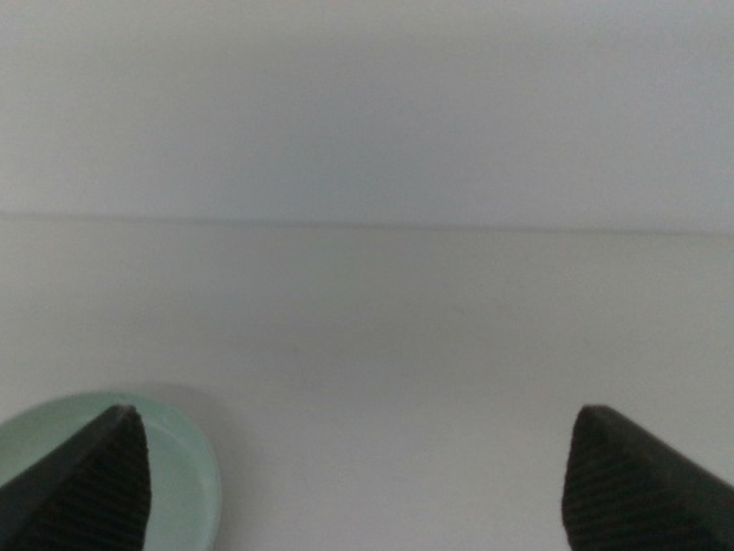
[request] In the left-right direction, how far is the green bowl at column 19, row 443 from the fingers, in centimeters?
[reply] left by 21.2 centimeters
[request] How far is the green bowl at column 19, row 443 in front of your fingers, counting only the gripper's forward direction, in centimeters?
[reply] approximately 30.5 centimeters
